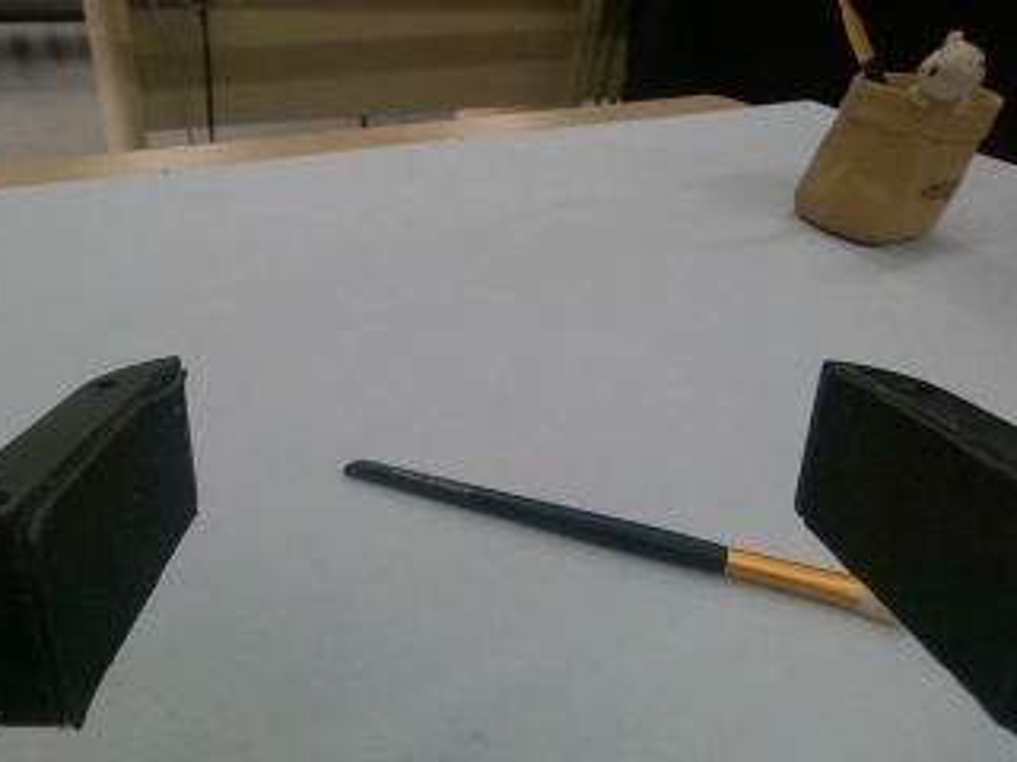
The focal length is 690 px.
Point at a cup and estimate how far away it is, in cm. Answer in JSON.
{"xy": [891, 157], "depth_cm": 35.8}
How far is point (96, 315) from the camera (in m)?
0.264
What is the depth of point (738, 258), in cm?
35.5
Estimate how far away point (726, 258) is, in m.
0.354
